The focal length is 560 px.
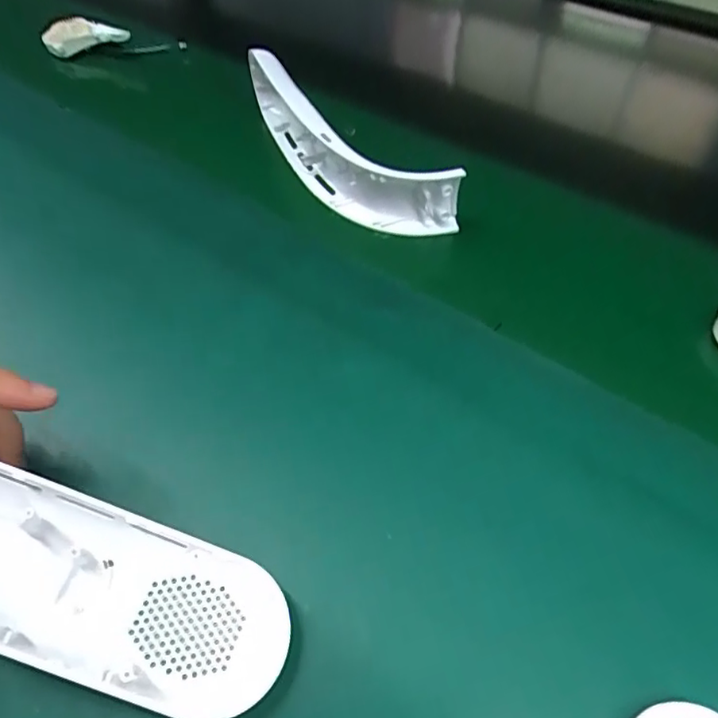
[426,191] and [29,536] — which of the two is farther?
[426,191]

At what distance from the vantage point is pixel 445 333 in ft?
0.914

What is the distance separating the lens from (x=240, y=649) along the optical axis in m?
0.208

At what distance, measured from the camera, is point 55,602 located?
0.199 meters

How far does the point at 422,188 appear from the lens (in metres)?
0.325

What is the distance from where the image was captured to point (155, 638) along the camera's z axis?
0.204 m

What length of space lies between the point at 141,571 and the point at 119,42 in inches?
19.50

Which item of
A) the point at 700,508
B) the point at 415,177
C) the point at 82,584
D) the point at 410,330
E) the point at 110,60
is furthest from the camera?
the point at 110,60

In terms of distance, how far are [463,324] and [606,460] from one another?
9.0 centimetres

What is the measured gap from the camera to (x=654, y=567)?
0.217m

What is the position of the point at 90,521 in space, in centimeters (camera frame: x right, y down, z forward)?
(-10.1, 6.1, 21.2)

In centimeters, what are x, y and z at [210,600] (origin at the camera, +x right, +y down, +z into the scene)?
(-5.6, 9.1, 21.2)

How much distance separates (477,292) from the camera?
0.353 meters

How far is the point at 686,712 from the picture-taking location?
0.183m

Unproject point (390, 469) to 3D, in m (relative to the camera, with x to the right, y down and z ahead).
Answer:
(0.015, 0.053, 0.271)

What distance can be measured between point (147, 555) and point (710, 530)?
0.217 m

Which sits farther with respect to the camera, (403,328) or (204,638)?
(403,328)

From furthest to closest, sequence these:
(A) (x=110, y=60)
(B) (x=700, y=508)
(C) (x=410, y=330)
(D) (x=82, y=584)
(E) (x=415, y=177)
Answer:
(A) (x=110, y=60)
(E) (x=415, y=177)
(C) (x=410, y=330)
(B) (x=700, y=508)
(D) (x=82, y=584)

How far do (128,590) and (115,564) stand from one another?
0.42 inches

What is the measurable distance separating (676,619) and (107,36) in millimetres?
623

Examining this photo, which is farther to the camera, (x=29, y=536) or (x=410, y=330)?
(x=410, y=330)

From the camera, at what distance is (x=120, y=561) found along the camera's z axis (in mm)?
210
